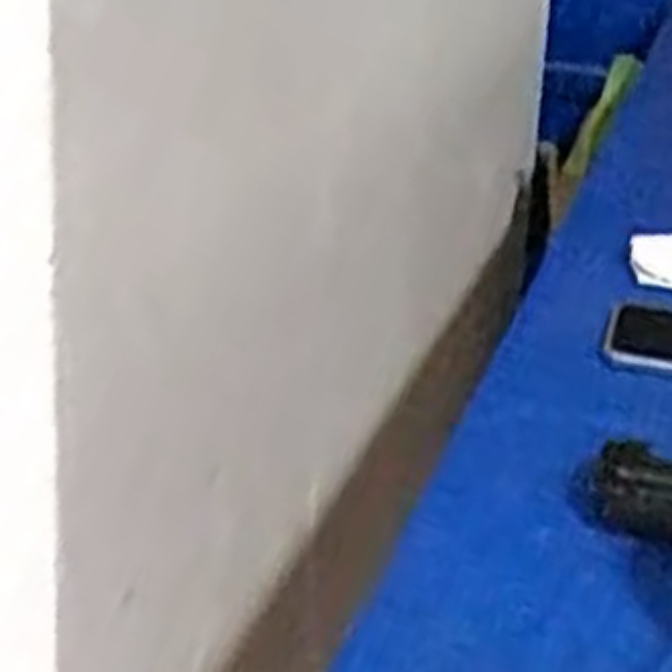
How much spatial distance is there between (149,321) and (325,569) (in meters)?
0.356

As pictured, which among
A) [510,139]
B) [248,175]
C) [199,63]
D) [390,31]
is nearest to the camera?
[199,63]

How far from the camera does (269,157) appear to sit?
1010 mm

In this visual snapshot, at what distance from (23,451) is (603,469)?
0.374 meters

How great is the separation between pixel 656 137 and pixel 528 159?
50.0 centimetres

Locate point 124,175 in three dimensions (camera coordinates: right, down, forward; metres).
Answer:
(-0.134, -0.103, 0.958)

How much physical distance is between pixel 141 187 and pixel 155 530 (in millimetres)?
280

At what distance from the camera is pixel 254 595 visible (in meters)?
1.226

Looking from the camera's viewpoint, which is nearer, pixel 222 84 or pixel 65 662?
pixel 222 84

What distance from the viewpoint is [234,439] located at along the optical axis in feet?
3.853

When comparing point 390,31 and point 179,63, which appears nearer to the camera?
point 179,63

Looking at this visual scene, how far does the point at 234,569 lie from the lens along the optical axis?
3.933ft

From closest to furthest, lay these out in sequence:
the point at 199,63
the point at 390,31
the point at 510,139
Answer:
the point at 199,63
the point at 390,31
the point at 510,139

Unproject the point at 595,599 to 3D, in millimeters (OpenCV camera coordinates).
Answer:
(108, 109, 618)

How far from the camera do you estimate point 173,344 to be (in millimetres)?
1061

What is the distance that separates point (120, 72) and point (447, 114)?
2.122ft

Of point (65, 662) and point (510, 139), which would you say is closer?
point (65, 662)

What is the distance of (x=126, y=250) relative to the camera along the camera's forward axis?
38.72 inches

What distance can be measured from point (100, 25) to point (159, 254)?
6.51 inches

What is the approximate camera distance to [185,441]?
3.672ft

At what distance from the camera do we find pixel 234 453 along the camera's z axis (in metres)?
1.178

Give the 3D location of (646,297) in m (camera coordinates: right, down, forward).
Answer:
(0.189, -0.023, 0.888)

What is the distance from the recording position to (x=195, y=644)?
1.167 meters
